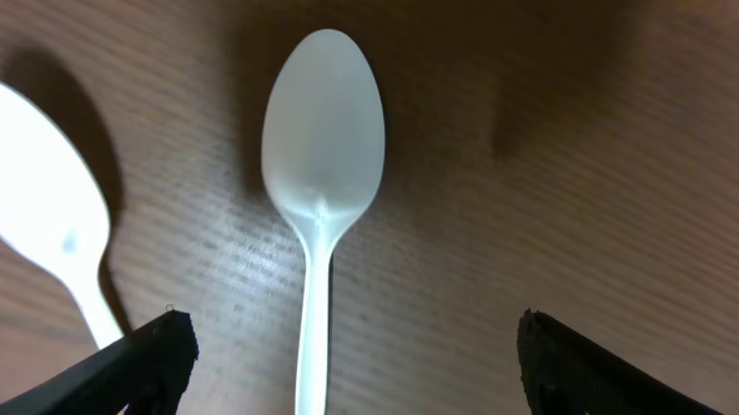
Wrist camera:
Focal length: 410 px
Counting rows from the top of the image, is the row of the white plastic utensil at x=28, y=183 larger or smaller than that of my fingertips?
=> Smaller.
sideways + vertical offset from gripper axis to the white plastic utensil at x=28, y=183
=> 9.7 centimetres left, then 2.1 centimetres up.
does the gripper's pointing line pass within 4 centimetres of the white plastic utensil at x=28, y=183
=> No.
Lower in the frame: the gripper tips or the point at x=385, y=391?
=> The point at x=385, y=391.
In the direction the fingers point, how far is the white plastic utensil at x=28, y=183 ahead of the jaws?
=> 3.9 centimetres.
